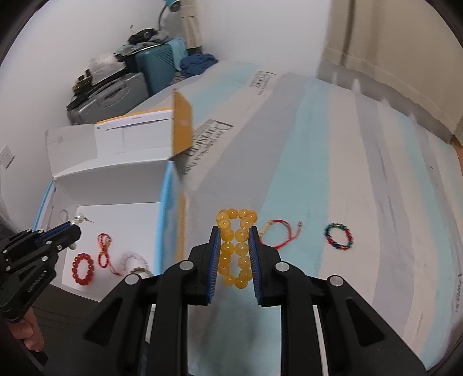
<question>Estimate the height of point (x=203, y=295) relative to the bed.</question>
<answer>about 9.4 in</answer>
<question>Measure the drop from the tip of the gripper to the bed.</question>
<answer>about 7.4 in</answer>
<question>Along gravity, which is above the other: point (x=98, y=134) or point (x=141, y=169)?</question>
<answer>point (x=141, y=169)</answer>
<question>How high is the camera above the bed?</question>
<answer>about 12.3 in</answer>
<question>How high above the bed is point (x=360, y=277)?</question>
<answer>about 0.0 in</answer>
